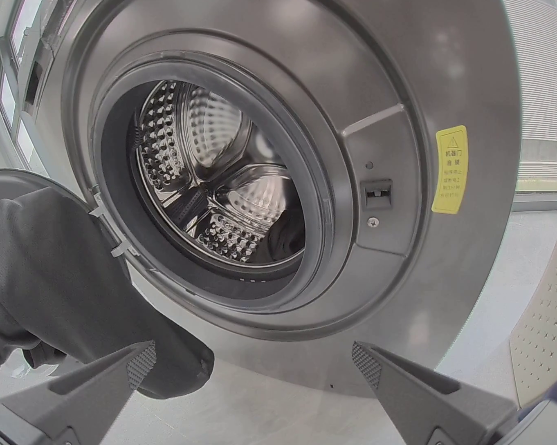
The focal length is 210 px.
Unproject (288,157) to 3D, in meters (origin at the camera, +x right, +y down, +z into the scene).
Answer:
(0.007, -0.045, 0.146)

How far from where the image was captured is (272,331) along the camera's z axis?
0.304 m

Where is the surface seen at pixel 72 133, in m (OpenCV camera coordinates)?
(-0.289, -0.137, 0.205)

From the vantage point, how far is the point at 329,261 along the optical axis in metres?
0.188

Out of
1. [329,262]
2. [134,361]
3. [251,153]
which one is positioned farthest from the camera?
[251,153]

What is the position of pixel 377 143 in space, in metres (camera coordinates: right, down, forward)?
(0.062, -0.049, 0.124)

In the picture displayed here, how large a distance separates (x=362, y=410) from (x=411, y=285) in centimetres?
38.8

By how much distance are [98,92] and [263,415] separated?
648mm

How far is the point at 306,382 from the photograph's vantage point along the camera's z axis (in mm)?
391

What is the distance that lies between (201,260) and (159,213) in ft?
0.385

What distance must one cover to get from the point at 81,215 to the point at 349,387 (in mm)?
506

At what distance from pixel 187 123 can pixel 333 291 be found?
1.665 feet

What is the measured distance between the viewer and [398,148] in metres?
0.119

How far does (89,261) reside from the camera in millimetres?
139

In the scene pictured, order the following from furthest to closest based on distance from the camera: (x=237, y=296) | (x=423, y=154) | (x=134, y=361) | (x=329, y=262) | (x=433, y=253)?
1. (x=237, y=296)
2. (x=329, y=262)
3. (x=433, y=253)
4. (x=423, y=154)
5. (x=134, y=361)

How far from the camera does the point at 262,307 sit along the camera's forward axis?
10.09 inches

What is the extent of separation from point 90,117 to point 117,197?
0.126 metres

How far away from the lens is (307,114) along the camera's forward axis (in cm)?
12.9

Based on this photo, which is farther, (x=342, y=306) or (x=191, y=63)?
(x=342, y=306)

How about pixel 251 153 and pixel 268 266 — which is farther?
pixel 251 153

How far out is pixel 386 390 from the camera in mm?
67

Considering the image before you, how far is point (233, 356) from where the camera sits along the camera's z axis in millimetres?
448

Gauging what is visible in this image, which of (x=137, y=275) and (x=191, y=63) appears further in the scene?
(x=137, y=275)
